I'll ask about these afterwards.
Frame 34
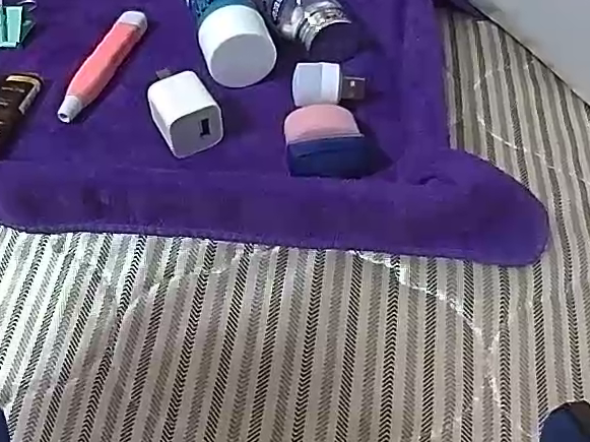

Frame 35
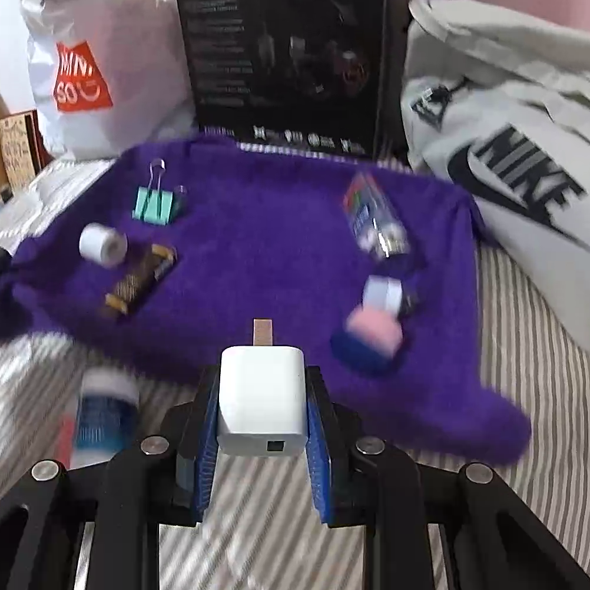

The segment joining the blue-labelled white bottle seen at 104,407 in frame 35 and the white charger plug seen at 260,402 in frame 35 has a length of 4.4 inches.
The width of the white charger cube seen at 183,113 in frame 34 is 1.1 inches.
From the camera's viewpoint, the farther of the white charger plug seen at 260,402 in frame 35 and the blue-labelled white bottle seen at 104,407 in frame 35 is the blue-labelled white bottle.
